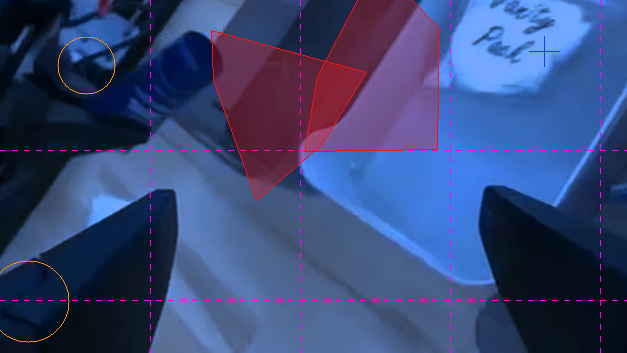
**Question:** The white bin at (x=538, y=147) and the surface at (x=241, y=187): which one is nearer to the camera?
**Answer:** white bin at (x=538, y=147)

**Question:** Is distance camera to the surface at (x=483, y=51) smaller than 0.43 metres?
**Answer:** yes

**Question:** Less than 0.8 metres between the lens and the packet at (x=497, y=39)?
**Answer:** yes

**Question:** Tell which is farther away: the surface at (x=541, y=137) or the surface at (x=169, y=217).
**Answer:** surface at (x=541, y=137)

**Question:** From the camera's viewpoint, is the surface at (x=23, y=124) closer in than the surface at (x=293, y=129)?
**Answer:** yes

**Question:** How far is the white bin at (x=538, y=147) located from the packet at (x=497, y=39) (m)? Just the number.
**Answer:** 0.073

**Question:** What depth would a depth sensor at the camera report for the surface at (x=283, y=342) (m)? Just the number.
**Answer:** 0.379

